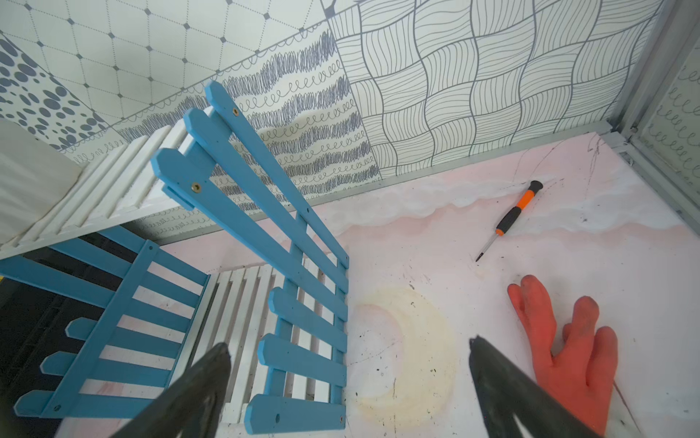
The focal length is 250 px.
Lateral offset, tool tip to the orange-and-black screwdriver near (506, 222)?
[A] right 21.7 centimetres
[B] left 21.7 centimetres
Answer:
[A]
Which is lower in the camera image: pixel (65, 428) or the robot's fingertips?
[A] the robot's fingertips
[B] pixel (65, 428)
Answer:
[B]
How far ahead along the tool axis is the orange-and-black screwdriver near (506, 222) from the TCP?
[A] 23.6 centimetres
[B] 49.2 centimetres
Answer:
[A]
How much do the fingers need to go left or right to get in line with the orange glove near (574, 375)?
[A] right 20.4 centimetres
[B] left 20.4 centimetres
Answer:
[A]
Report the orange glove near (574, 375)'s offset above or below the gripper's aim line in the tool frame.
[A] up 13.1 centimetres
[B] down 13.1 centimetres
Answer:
[B]
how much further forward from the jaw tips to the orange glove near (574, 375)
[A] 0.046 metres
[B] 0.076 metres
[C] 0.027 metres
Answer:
[B]
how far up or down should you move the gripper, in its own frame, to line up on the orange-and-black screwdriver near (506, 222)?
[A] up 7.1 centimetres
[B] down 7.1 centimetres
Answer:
[B]
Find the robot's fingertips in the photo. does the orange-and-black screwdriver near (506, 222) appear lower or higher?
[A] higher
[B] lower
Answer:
[A]
